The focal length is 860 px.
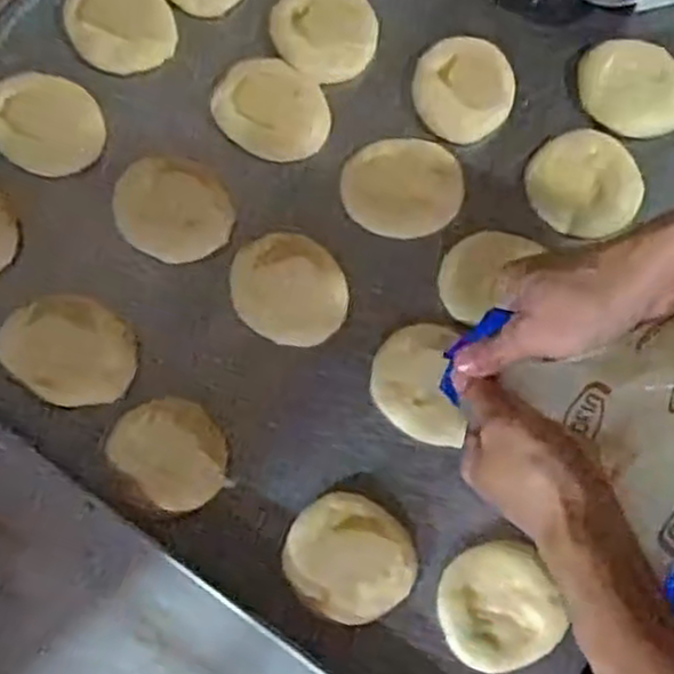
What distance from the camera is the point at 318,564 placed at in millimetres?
506

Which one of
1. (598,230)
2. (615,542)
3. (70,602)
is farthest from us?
(598,230)

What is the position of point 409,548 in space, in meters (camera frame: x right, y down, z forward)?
(0.043, 0.127, 0.513)

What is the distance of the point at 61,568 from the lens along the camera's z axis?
1.671 feet

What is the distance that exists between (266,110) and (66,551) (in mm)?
308

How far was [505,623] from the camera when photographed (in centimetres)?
50.2

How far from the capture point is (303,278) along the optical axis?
542 millimetres

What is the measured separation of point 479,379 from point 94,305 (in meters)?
0.245

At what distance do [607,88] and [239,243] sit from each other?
0.273m

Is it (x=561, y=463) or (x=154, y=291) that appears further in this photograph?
(x=154, y=291)

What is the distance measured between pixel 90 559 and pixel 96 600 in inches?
0.95

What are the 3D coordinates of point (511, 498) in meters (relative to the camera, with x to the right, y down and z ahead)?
(0.088, 0.082, 0.434)

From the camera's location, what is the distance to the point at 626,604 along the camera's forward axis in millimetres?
384

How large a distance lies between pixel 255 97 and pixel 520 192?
18.9 cm

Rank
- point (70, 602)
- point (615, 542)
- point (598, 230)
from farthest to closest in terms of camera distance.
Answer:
1. point (598, 230)
2. point (70, 602)
3. point (615, 542)

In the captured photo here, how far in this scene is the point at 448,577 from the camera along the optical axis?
1.671 feet

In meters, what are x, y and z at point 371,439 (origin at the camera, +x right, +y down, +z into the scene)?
(0.022, 0.064, 0.541)

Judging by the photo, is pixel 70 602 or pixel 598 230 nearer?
pixel 70 602

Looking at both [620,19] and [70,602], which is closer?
[70,602]

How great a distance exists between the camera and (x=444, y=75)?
0.581m

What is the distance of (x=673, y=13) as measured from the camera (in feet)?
1.983

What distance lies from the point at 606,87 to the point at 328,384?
28.0 cm

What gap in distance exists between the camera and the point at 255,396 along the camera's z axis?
549 millimetres
